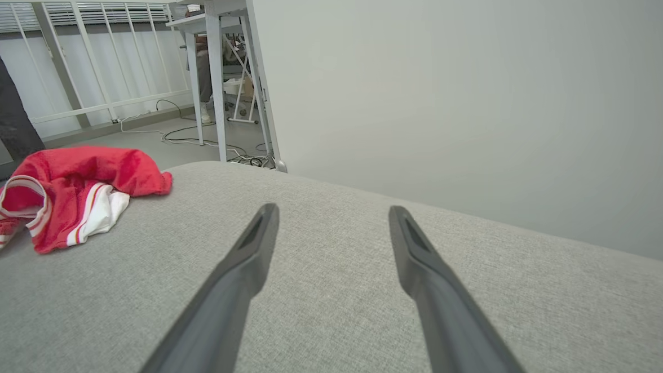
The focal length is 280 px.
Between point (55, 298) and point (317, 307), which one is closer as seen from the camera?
point (317, 307)

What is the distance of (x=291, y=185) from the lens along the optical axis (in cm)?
41.5

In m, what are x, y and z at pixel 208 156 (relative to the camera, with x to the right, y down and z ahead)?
(-0.772, -0.186, 1.709)

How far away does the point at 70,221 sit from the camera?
0.325 metres

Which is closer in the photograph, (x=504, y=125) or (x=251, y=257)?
(x=251, y=257)

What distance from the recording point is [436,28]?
0.444 m

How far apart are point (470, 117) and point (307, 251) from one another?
37.2 centimetres

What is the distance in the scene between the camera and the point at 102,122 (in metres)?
2.387

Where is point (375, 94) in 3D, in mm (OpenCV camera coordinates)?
(87, -184, 559)

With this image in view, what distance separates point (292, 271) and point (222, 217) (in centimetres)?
13.9

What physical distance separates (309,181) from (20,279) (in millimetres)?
352

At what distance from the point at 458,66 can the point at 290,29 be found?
15.09 inches

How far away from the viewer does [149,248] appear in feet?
0.941

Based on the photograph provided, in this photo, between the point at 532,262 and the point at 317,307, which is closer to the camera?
the point at 317,307

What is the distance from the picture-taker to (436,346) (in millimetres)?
66

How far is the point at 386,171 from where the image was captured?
24.27 inches

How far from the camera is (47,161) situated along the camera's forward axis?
1.214 ft
